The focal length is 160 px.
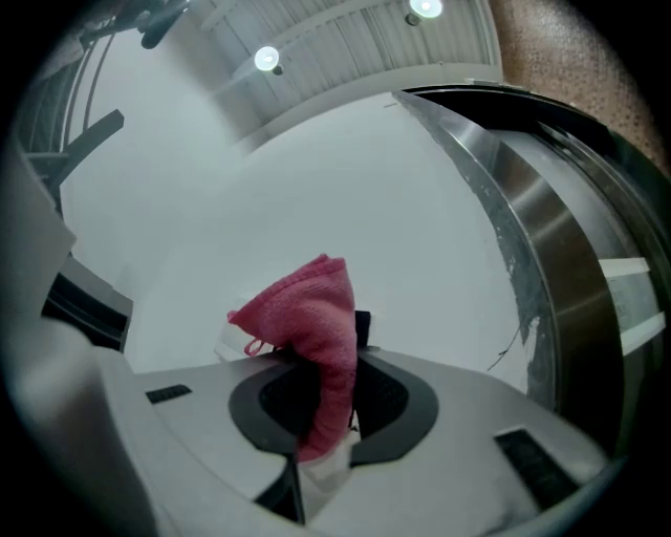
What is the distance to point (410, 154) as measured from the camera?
0.239m

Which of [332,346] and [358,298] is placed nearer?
[332,346]

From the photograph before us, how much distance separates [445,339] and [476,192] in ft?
0.469

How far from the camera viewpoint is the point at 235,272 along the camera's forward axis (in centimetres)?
24.3

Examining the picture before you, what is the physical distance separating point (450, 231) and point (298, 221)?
8.20 inches

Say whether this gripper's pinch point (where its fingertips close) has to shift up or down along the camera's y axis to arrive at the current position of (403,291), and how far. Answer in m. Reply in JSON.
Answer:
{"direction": "up", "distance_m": 0.029}

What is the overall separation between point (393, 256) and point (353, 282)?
0.046 m

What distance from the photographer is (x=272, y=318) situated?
8.4 centimetres

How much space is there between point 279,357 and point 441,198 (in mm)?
219

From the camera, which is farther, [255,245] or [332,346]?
[255,245]

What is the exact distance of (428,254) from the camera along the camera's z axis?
0.437 ft

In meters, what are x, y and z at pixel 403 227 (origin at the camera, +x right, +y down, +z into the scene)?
(0.072, -0.039, 0.161)

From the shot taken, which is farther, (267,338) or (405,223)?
(405,223)

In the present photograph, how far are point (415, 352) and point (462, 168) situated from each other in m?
0.206

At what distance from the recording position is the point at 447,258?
0.123 metres

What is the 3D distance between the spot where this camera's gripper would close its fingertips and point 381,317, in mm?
47

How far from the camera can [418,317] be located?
0.360ft

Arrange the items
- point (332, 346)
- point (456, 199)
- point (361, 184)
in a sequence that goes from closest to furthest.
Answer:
point (332, 346)
point (456, 199)
point (361, 184)

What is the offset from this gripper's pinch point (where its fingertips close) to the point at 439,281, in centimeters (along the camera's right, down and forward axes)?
(9.3, -3.8, 1.0)

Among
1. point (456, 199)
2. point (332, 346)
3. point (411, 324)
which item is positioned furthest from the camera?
point (456, 199)

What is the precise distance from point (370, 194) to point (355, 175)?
7.5 centimetres

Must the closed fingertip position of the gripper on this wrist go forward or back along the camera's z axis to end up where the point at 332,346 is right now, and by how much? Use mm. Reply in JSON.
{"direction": "back", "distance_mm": 30}

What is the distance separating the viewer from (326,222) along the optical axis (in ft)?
0.702

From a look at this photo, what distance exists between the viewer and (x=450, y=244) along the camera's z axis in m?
0.128

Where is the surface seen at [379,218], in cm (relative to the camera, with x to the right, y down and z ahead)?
(5.1, -5.3, 18.1)

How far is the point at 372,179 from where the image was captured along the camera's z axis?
0.233 metres

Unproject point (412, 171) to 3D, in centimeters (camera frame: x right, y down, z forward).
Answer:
(11.7, -14.0, 20.8)
